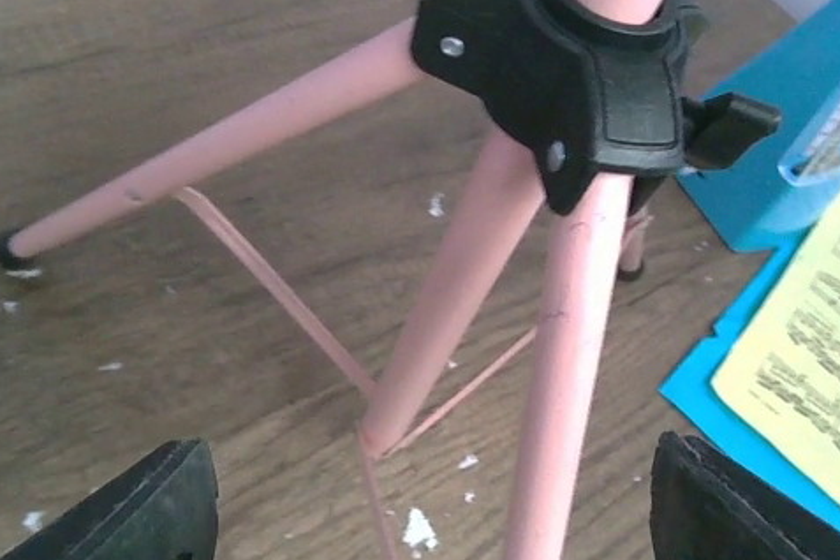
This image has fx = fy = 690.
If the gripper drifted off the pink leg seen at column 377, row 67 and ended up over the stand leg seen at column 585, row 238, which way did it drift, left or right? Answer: right
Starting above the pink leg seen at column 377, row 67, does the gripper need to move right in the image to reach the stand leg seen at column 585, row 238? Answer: yes
